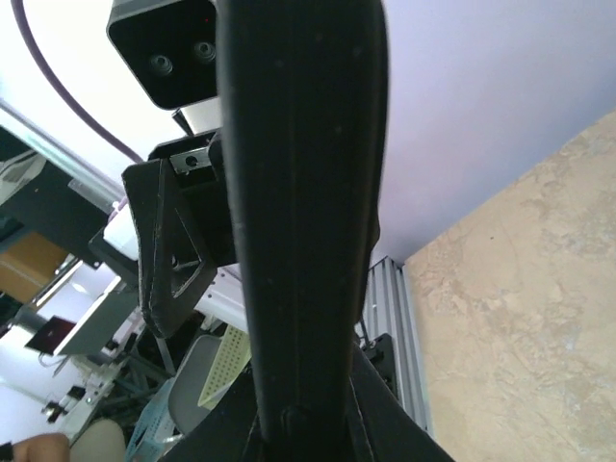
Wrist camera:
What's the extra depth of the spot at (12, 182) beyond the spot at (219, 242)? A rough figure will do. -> Roughly 329 centimeters farther from the camera.
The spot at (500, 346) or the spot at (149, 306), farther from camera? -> It's the spot at (500, 346).
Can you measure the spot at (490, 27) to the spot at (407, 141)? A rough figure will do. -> Looks like 21 centimeters.
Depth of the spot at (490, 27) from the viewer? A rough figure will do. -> It's roughly 57 centimeters from the lens.
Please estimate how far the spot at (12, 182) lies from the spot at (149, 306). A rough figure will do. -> I get 434 centimeters.
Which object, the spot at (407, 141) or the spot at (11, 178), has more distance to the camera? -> The spot at (11, 178) is the farther one.
